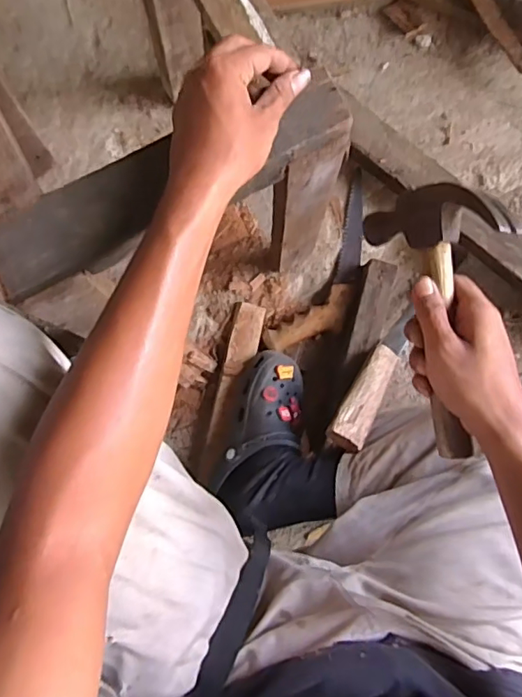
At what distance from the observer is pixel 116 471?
0.32 m

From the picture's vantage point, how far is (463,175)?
817 millimetres

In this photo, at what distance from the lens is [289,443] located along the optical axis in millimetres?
728

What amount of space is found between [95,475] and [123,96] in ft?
2.35

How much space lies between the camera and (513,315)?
2.698 feet

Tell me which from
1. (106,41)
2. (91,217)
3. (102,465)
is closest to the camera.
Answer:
(102,465)

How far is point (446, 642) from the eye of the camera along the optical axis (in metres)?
0.47

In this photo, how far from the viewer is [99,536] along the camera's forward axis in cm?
31.2

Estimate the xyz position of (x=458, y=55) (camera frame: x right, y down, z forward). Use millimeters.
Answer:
(309, -458, 830)

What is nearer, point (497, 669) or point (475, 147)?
point (497, 669)

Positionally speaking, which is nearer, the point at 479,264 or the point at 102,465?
the point at 102,465

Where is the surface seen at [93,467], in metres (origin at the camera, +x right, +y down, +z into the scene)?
(-0.096, 0.069, 0.312)

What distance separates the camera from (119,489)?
327 millimetres

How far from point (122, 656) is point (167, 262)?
291mm

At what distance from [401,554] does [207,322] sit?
42.8 cm

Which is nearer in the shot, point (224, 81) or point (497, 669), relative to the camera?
point (224, 81)

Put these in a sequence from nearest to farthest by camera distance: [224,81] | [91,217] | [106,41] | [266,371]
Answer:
1. [224,81]
2. [91,217]
3. [266,371]
4. [106,41]

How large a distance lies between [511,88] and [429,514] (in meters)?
0.67

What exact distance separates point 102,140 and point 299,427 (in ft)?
1.79

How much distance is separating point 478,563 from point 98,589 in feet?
1.26

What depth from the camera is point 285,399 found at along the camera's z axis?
0.77 m

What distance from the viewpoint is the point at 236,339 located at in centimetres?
80.2

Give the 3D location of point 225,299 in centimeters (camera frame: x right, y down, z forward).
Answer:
(-5.3, -7.3, 81.1)
